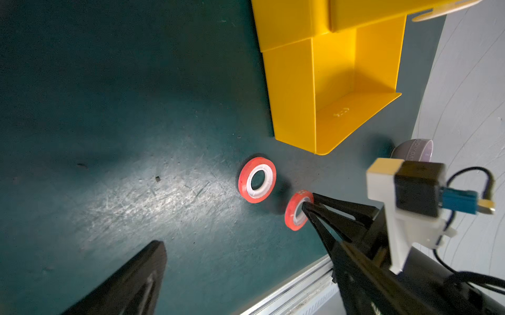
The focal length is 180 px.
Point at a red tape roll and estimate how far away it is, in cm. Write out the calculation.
Location: (295, 221)
Endpoints: (291, 229), (304, 190)
Apparent size = √((304 - 291)² + (229 - 190)²) = 41 px
Actual size ≈ 5.2 cm
Distance from the camera = focal length · actual size / apparent size = 180 · 5.2 / 41 = 22.8 cm
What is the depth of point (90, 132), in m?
0.12
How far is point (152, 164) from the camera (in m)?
0.14
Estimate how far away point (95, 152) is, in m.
0.12
